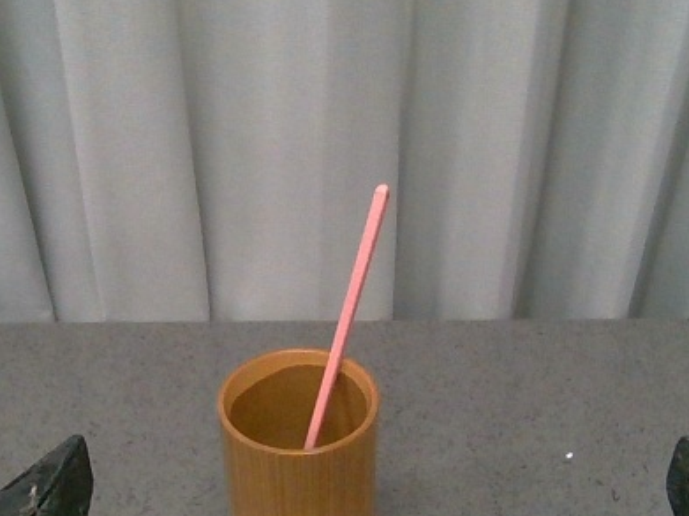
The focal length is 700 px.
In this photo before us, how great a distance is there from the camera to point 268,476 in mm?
322

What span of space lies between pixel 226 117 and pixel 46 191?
16.8 cm

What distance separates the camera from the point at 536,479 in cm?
47.3

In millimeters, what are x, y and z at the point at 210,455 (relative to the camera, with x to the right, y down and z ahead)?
(-95, 140, 485)

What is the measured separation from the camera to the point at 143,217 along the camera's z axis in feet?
1.895

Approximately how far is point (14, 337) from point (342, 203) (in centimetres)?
31.3

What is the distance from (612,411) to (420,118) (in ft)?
0.918

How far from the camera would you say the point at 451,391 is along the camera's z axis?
555 millimetres

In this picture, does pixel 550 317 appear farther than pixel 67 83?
Yes

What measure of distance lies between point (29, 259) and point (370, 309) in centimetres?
30.7

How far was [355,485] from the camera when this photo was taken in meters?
0.340

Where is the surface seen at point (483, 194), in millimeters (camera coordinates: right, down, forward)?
(117, -53, 605)

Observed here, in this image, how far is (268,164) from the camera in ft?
1.911

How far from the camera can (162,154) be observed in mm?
554

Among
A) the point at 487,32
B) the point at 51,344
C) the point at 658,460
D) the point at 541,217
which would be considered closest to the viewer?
the point at 658,460

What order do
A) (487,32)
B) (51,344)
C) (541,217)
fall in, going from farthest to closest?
(541,217), (51,344), (487,32)

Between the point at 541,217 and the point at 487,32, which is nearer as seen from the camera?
the point at 487,32

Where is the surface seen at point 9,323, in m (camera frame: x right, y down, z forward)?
(-0.307, 0.060, 0.624)

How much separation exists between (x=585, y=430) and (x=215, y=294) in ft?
1.100

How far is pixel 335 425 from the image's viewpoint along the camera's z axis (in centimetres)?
38.3

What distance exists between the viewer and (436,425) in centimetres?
52.0

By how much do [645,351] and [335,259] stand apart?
10.99 inches

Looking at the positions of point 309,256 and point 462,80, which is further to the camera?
point 309,256
